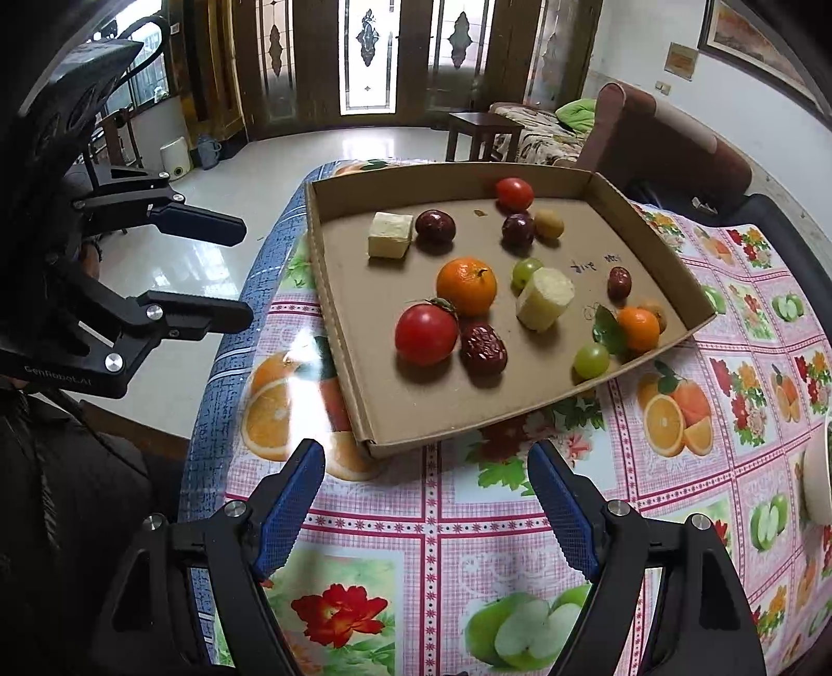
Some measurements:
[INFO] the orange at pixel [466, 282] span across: 3.5 cm
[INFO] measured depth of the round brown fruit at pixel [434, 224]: 21.0 cm
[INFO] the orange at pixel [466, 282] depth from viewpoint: 17.5 cm
